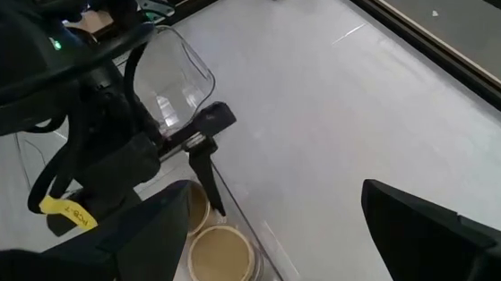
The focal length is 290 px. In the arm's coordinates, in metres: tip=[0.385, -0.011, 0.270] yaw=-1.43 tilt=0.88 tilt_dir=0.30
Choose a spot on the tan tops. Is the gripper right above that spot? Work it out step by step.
Tan tops: at (222, 254)
Going straight down, the gripper lands at: (302, 267)
Gap right in the picture ≈ -0.069 m
Gap up in the picture ≈ 0.002 m
Picture right, in the arm's axes = (cos(yaw), sin(yaw)) = (cos(-1.43), sin(-1.43)) = (0.140, -0.990)
Picture up, in the arm's axes = (-sin(yaw), cos(yaw)) = (0.990, 0.140)
Move = gap right × picture right + gap up × picture up = -0.069 × (0.140, -0.990) + 0.002 × (0.990, 0.140) = (-0.008, 0.069) m
Goal = tip + move = (0.385, -0.011) + (-0.008, 0.069) = (0.377, 0.058) m
Distance to move = √((-0.008)² + 0.069²) = 0.069 m
Lined up (within 0.02 m)? 0.069 ≥ 0.02, so no
